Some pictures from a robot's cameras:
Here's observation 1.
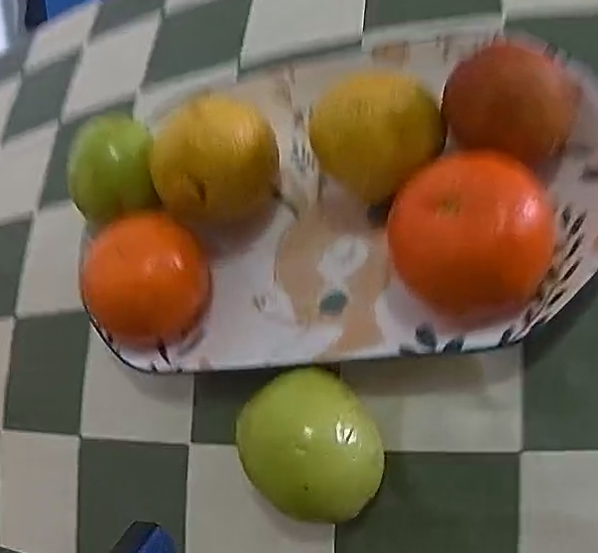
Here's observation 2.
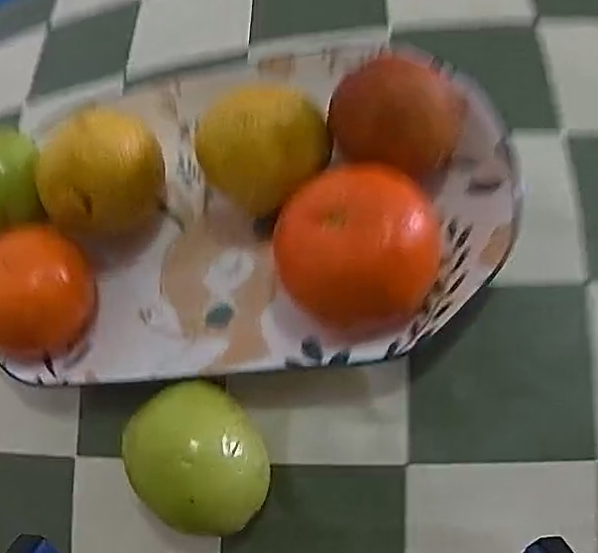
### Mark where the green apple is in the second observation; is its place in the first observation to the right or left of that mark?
right

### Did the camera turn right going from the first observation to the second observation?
yes

